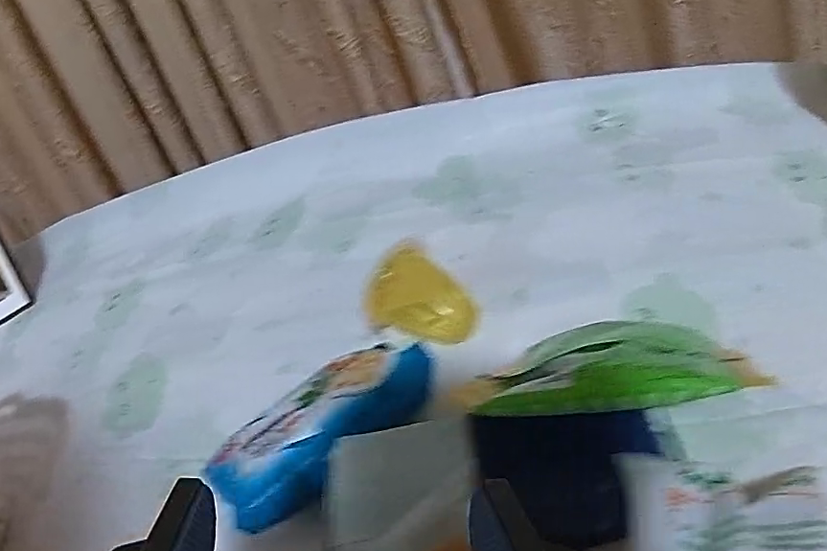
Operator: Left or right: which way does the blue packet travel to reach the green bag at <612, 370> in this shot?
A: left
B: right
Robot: B
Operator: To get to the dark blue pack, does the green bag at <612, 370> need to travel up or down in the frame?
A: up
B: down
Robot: B
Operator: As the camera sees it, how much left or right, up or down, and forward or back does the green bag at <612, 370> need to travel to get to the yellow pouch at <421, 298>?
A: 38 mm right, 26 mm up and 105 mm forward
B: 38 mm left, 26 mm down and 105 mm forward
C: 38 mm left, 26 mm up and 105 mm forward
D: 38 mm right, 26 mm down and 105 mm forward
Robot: C
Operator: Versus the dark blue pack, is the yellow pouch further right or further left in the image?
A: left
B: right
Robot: A
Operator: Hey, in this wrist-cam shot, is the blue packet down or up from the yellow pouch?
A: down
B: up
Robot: A
